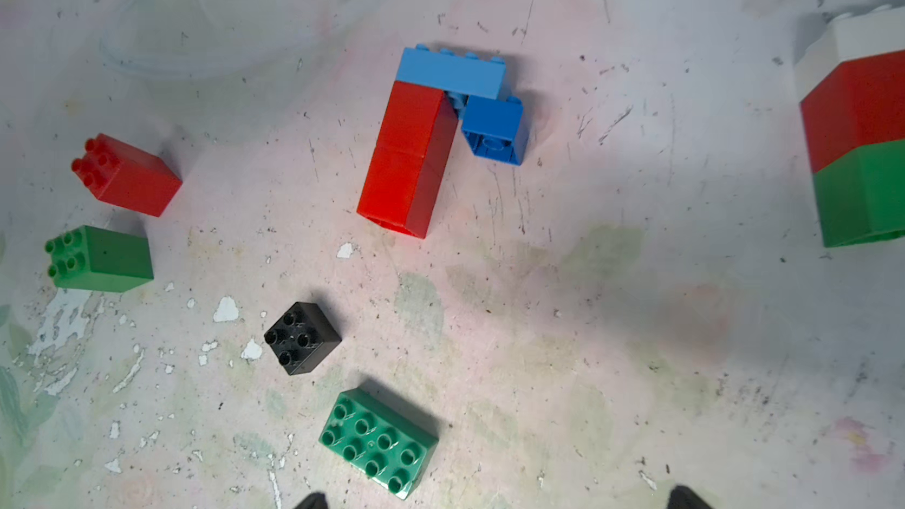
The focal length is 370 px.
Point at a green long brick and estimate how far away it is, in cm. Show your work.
Location: (103, 261)
Endpoints: (96, 290), (101, 229)
Size in the image = √((101 - 96)² + (290 - 229)²) = 61 px
Physical size ≈ 4.2 cm
Depth = focal length · physical size / size in the image = 370 · 4.2 / 61 = 25.5 cm
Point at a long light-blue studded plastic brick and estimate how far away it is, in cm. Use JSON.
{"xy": [464, 76], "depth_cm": 20.9}
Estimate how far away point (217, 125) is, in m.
0.285
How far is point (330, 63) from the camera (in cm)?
26.9
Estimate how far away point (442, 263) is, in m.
0.237
